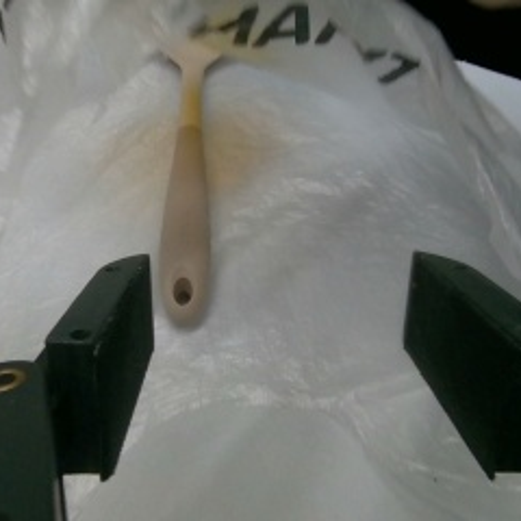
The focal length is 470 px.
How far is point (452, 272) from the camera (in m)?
0.087
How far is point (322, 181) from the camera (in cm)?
26.5
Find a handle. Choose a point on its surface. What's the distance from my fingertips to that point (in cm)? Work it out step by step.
Where the fingertips would meet: at (270, 291), depth ≈ 11.4 cm
Handle: at (183, 239), depth ≈ 22.1 cm
Ahead = object depth − fingertip depth = 22.1 − 11.4 = 10.7 cm
Right of the fingertips ≈ -3.2 cm
Down from the fingertips ≈ -1.7 cm
Distance = √(ahead² + right² + down²) = √(10.7² + (-3.2)² + (-1.7)²) = 11.3 cm
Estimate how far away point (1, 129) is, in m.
0.291
